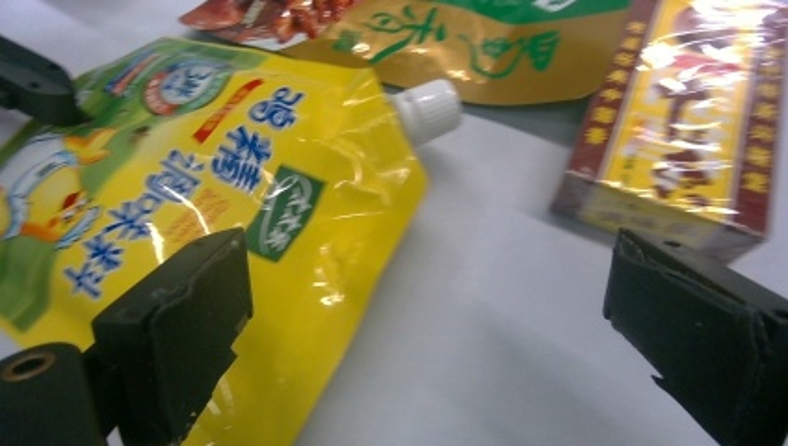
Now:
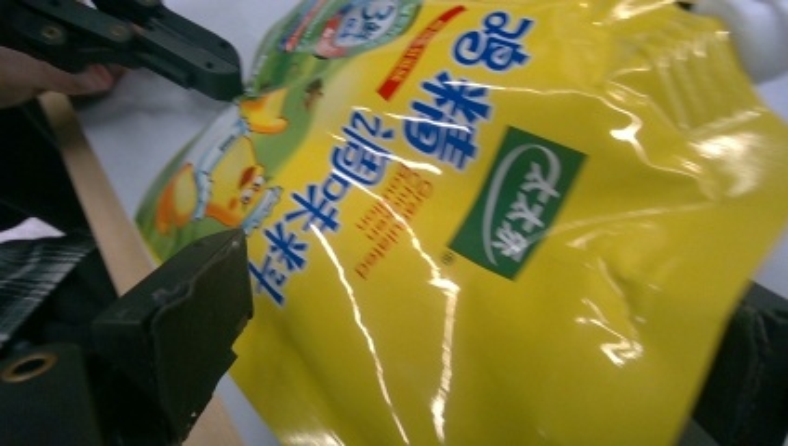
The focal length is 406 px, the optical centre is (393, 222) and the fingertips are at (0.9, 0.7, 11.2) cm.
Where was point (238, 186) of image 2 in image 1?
[60, 208]
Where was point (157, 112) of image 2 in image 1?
out of view
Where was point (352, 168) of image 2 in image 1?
[165, 190]
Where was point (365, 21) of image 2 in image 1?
[187, 79]
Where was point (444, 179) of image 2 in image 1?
[238, 198]
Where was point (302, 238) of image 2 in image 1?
[118, 245]
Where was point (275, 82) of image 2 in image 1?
[103, 121]
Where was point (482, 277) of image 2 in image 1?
[257, 258]
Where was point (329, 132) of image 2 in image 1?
[149, 164]
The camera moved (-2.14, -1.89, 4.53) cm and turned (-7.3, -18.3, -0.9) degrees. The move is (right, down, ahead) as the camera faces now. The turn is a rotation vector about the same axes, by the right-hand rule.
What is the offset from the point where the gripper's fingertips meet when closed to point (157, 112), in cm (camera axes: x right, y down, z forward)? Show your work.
Match in image 1: out of view, so can't triangulate
Depth by eye ≈ 21.5 cm
Right of the camera = (x - centre x) × depth / focal length = (157 - 393) × 21.5 / 406 = -12.5 cm
Down from the camera = (y - centre y) × depth / focal length = (112 - 222) × 21.5 / 406 = -5.8 cm
From the fingertips = (right, down, depth) - fingertips = (-12.5, -5.8, 21.5) - (0.9, 0.7, 11.2) = (-13.4, -6.5, 10.3) cm
Between the fingers? no
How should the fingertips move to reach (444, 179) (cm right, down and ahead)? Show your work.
Match in image 1: (238, 198)
Lens distortion: small
Corrected for the turn = (238, 198) rotated by (7.3, 18.3, 0.9) degrees = (374, 147)
Disparity in x = 374 - 444 = -70 px
Pixels from centre = 374 - 393 = -19 px
Depth = (focal length × move right - pixels from centre × move ahead) / disparity = (406 × (-2.14) - (-19) × 4.53) / (-70) = (-868.84 - (-86.07)) / (-70) = -782.77 / (-70) = 11.2 cm
Right of the camera = (x - centre x) × depth / focal length = (444 - 393) × 11.2 / 406 = 1.4 cm
Down from the camera = (y - centre y) × depth / focal length = (179 - 222) × 11.2 / 406 = -1.2 cm
From the fingertips = (right, down, depth) - fingertips = (1.4, -1.2, 11.2) - (0.9, 0.7, 11.2) = (0.5, -1.9, 0.0) cm
Between the fingers? maybe
